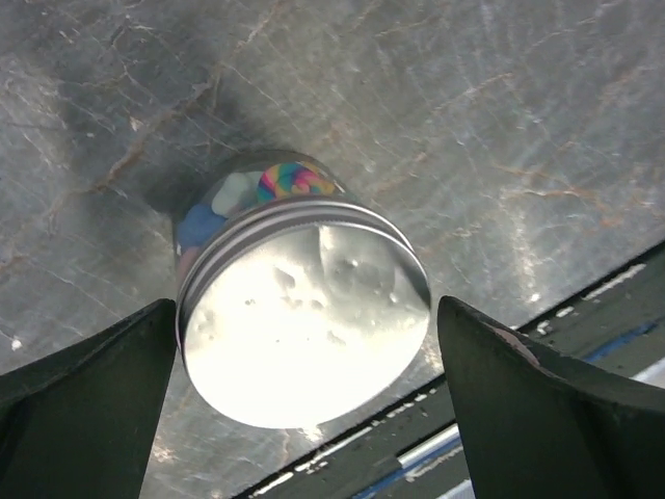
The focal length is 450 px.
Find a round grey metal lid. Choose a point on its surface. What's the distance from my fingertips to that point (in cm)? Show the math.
Where the fingertips would meet: pixel (305, 307), depth ≈ 14.9 cm
Round grey metal lid: pixel (309, 321), depth ≈ 14.0 cm
Forward = object depth - fingertip depth = 14.0 - 14.9 = -0.9 cm
Right of the fingertips ≈ 0.1 cm
Down from the fingertips ≈ 0.3 cm
Straight-line distance = √(forward² + right² + down²) = √((-0.9)² + 0.1² + 0.3²) = 1.0 cm
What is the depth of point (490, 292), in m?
0.26
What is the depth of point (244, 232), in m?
0.13
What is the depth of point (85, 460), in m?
0.09
